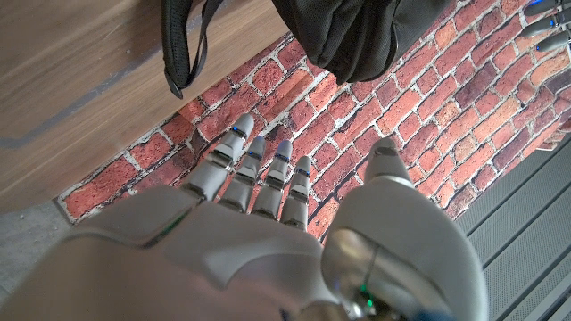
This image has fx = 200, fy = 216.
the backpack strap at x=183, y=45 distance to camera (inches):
9.1
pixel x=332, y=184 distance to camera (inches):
24.9
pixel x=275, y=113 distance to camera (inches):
22.3
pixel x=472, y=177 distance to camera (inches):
29.1
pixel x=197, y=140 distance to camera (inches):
20.9
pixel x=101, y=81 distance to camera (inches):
10.4
